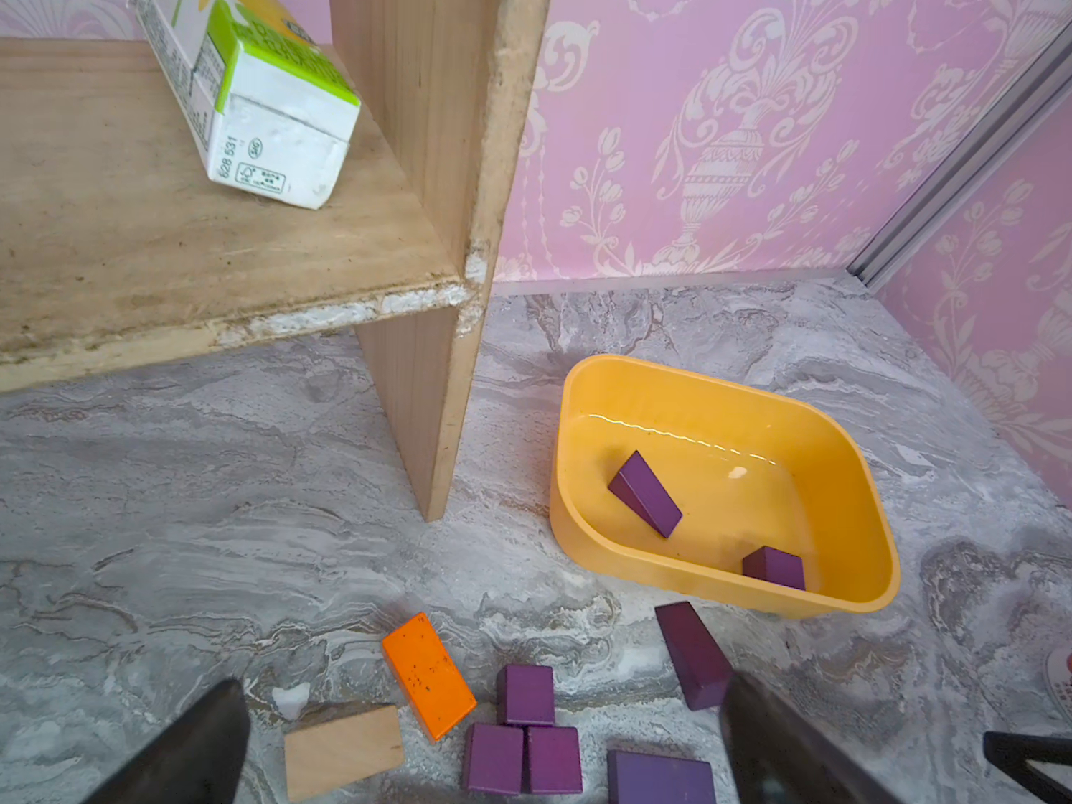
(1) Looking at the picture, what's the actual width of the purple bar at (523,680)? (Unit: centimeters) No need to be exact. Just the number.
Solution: 3
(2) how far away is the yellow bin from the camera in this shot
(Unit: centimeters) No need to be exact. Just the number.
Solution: 44
